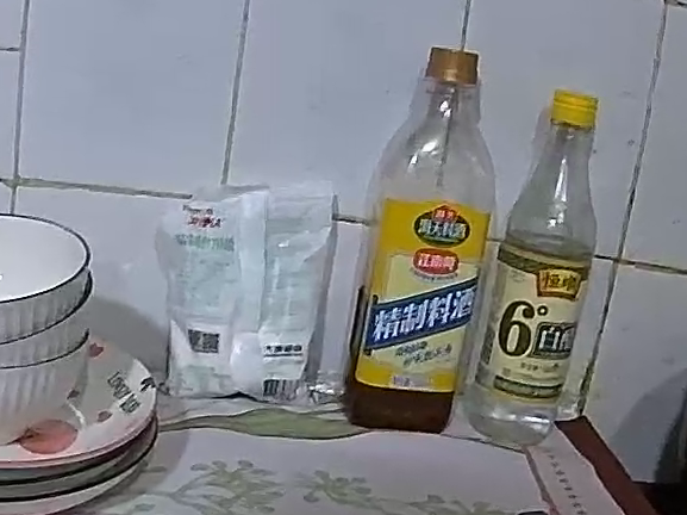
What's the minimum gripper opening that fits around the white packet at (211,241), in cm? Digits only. 6.4
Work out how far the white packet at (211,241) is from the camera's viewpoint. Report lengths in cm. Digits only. 60.3
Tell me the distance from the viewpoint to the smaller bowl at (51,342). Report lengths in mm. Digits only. 440
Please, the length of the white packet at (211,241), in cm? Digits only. 13.7
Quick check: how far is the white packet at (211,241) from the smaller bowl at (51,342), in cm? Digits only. 19.3
